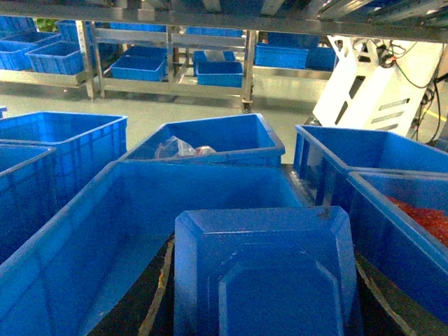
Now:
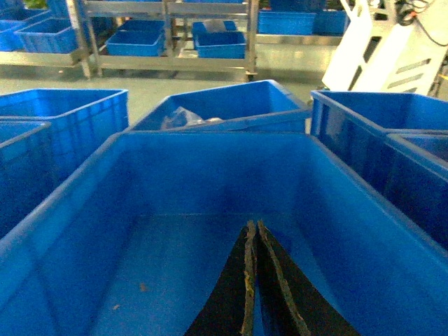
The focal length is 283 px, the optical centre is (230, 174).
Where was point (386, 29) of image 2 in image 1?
[369, 69]
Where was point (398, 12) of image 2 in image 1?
[380, 56]
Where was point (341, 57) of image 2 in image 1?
[330, 91]
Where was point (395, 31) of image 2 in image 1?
[377, 72]
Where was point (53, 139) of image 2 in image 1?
[57, 162]
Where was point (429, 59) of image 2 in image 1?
[408, 99]
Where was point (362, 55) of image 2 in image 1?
[348, 92]
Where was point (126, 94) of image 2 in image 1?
[125, 120]
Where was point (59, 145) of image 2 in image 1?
[62, 167]
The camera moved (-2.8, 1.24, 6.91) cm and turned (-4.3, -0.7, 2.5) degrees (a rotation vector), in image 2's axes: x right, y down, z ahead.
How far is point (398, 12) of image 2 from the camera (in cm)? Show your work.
Match in image 1: (380, 56)
Lens distortion: small
Without the rotation = (380, 56) rotated by (4.3, 0.7, -2.5) degrees = (384, 22)
Parallax in x = 384 - 398 = -14 px
Pixels from centre = 384 - 230 = 154 px
Depth = (focal length × move right - pixels from centre × move ahead) / parallax = (283 × (-2.8) - 154 × 6.91) / (-14) = (-792.4 - 1064.14) / (-14) = -1856.54 / (-14) = 132.6 cm
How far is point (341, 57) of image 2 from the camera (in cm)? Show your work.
Match in image 1: (330, 91)
Lens distortion: small
Without the rotation = (330, 91) rotated by (4.3, 0.7, -2.5) degrees = (332, 62)
Parallax in x = 332 - 341 = -9 px, too small to triangulate
Estimated depth ≈ 167.7 cm
